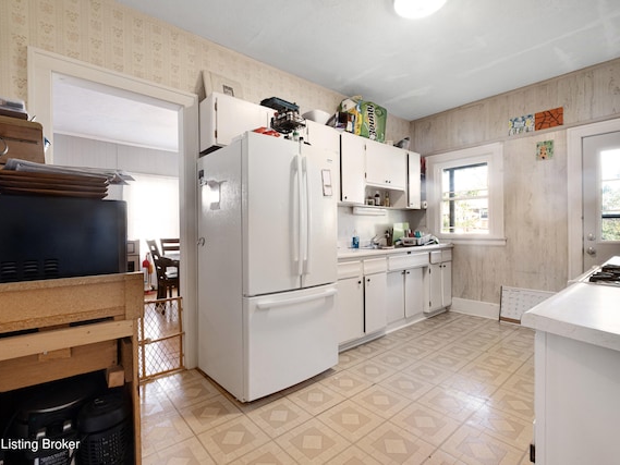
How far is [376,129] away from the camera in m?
3.47

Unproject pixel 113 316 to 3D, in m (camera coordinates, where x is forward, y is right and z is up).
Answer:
(0.88, -0.60, -0.25)

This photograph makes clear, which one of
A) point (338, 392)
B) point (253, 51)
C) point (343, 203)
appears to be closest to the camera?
point (338, 392)

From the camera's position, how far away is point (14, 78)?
5.54ft

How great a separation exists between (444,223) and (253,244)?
3.21 m

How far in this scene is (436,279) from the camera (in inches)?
145

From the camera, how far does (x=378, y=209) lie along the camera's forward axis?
3.80 m

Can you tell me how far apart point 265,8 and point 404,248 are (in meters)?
2.51

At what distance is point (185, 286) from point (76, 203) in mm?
1578

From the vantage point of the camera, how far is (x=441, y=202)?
410 cm

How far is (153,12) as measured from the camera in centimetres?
210

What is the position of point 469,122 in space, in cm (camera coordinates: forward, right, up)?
(379, 205, 142)

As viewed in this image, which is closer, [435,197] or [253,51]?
[253,51]

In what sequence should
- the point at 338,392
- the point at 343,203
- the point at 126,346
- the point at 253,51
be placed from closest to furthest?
the point at 126,346 < the point at 338,392 < the point at 253,51 < the point at 343,203

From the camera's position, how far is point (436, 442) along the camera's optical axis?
1531mm

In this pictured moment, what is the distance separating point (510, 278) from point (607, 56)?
2337mm

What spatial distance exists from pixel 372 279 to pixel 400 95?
2.25 metres

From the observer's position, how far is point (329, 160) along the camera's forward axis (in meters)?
2.27

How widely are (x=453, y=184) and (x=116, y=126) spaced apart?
518 cm

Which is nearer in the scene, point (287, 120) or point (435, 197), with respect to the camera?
point (287, 120)

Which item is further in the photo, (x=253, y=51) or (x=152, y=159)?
(x=152, y=159)

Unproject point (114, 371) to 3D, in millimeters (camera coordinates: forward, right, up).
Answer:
(904, -610, -436)

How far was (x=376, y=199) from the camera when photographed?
3719mm
